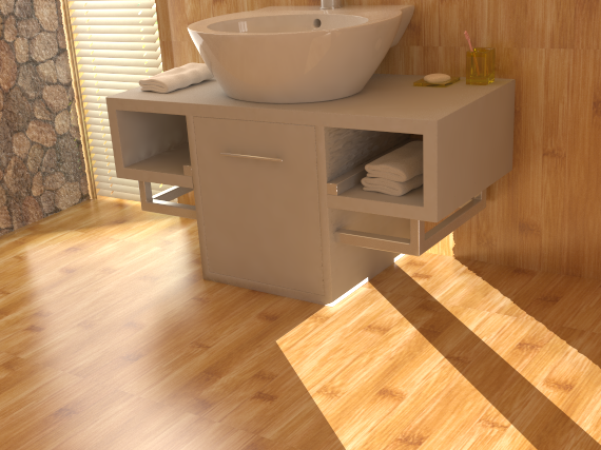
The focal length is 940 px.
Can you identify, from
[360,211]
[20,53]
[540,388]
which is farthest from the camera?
[20,53]

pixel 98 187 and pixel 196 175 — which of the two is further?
pixel 98 187

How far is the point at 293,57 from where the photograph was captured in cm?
255

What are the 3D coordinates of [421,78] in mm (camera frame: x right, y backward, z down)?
(353, -2856, -431)

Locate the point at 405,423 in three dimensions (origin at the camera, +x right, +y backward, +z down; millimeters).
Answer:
(236, -2112, 447)

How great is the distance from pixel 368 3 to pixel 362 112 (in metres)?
0.57

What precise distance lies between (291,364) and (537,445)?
0.66 m

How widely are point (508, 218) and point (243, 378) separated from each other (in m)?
1.02

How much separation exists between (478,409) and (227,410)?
0.58 meters

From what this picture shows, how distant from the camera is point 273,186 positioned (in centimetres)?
270

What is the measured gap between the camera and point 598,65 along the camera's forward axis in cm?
261

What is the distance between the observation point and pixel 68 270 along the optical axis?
313 cm

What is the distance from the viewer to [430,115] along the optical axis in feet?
7.93

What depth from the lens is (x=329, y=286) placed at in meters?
2.71

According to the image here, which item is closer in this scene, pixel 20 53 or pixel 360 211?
pixel 360 211

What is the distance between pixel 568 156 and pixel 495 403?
2.86 feet

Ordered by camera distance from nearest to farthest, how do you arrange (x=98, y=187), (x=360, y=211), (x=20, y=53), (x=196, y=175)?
1. (x=360, y=211)
2. (x=196, y=175)
3. (x=20, y=53)
4. (x=98, y=187)

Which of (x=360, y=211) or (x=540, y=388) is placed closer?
(x=540, y=388)

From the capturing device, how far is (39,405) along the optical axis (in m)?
2.26

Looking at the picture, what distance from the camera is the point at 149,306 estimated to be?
2.80 metres

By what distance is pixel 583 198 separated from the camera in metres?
2.75

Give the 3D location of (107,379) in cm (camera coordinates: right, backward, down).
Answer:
(-50, -237, 40)

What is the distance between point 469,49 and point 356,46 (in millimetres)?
408
